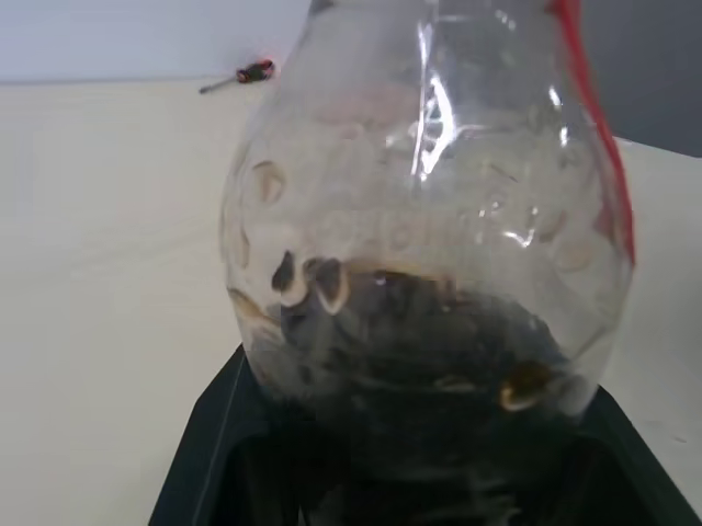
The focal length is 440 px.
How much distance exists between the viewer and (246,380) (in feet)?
0.216

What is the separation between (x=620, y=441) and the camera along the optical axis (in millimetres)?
66

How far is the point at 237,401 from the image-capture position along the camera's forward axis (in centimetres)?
6.6

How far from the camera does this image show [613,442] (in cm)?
6.6

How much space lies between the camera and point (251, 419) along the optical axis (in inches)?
2.48

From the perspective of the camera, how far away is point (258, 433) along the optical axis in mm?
63
